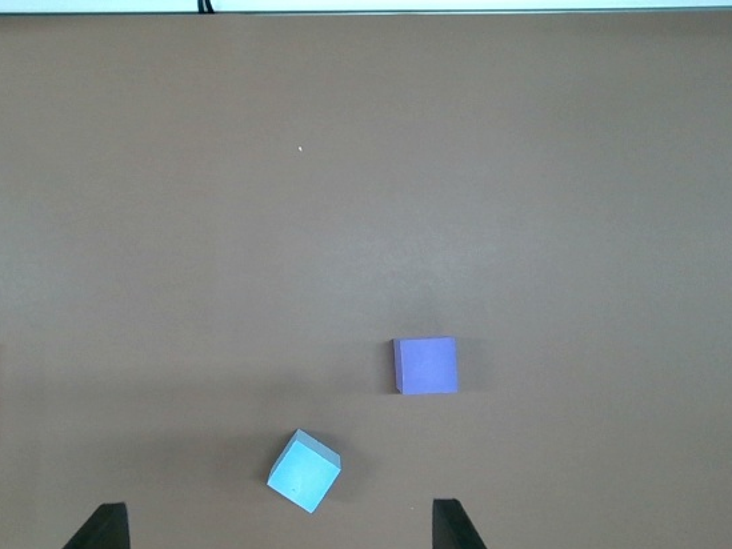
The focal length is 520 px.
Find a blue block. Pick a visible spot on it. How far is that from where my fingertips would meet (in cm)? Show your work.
Where the fingertips would meet: pixel (281, 509), depth ≈ 16.4 cm
Blue block: pixel (307, 467), depth ≈ 56.3 cm
Ahead = object depth - fingertip depth = 56.3 - 16.4 = 39.9 cm
Right of the fingertips ≈ 0.2 cm
Down from the fingertips ≈ 9.9 cm
Total distance = √(ahead² + right² + down²) = √(39.9² + 0.2² + 9.9²) = 41.1 cm
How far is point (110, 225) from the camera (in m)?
0.623
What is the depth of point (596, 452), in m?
0.615
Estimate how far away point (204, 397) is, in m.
0.623
